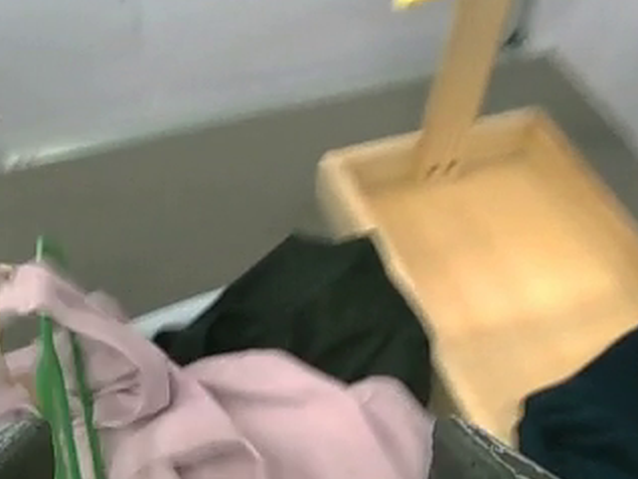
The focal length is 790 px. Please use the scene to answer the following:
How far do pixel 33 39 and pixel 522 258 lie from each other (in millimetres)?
536

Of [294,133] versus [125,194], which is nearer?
[125,194]

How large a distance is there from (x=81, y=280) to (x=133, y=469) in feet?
0.989

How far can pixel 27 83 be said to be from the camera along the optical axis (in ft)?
2.775

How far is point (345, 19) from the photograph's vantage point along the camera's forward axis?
948 millimetres

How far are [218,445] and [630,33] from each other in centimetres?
66.2

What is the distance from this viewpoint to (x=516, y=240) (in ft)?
2.544

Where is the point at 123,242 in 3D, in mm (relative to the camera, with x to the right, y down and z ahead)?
(-186, 4, 743)

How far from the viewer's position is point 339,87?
963 mm

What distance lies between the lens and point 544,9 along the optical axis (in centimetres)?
100.0

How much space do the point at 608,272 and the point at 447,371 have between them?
23.8 centimetres

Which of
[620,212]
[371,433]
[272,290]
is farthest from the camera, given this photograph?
[620,212]

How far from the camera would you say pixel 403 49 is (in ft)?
3.326

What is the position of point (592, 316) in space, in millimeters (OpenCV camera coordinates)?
(244, 71, 720)

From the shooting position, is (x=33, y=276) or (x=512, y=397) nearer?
(x=33, y=276)

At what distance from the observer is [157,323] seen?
553 millimetres

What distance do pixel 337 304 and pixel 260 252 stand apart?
0.225 metres

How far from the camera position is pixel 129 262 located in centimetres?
72.8

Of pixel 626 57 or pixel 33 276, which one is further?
pixel 626 57

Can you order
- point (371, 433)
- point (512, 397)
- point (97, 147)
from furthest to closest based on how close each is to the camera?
point (97, 147) > point (512, 397) > point (371, 433)

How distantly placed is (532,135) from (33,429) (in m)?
0.760

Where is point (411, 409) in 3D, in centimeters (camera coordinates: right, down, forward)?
(5.8, 10.7, 49.2)

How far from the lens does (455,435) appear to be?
135mm
